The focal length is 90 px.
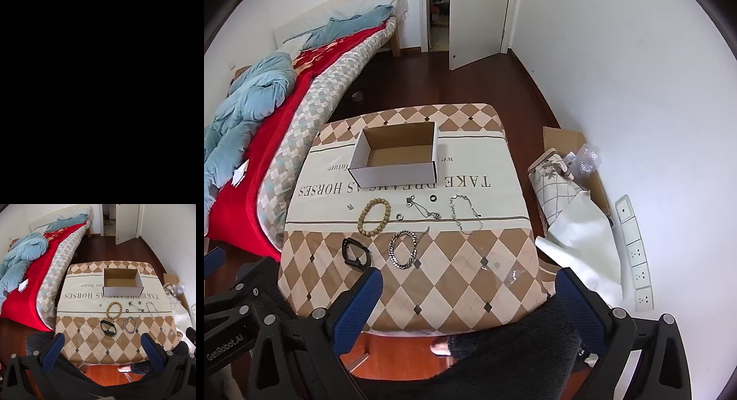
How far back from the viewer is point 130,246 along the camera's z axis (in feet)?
4.973

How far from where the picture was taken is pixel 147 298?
41.2 centimetres

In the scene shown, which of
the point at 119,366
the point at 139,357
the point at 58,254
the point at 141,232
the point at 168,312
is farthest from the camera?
the point at 141,232

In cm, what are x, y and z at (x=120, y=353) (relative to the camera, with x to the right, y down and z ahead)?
(8.6, 19.8, 30.5)

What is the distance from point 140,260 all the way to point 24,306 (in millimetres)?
1539

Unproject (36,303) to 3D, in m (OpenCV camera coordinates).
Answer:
(-0.341, 0.005, 0.428)

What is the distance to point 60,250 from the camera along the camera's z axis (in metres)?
0.691

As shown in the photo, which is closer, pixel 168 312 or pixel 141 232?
pixel 168 312

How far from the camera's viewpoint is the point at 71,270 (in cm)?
55.9

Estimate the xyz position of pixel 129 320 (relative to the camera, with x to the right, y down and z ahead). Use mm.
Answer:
(132, 76, 371)

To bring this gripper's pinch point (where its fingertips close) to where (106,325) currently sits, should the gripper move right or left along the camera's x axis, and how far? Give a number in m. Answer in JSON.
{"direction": "right", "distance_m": 0.027}

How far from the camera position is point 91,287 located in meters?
0.471

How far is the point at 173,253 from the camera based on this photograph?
2.470 ft

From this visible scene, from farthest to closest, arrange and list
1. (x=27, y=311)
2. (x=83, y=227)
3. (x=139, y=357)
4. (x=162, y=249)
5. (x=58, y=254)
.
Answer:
(x=83, y=227), (x=162, y=249), (x=58, y=254), (x=27, y=311), (x=139, y=357)

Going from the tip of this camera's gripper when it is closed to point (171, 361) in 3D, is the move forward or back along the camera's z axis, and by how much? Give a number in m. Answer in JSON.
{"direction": "back", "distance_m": 0.083}

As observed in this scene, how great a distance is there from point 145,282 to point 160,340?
12.46 inches

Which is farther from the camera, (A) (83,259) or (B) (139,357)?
(A) (83,259)

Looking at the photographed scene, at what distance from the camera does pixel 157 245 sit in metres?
1.090

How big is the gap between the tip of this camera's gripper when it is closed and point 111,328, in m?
0.244

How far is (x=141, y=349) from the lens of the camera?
303 millimetres

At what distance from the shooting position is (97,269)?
0.540 metres

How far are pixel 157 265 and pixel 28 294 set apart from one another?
5.465 feet

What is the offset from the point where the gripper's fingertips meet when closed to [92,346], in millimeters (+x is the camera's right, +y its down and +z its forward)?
(-27, 132, 201)

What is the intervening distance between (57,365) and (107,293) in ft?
1.196

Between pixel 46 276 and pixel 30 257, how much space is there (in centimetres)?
32.9

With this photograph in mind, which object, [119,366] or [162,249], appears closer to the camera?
[119,366]

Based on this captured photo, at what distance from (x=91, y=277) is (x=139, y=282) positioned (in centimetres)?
26.0
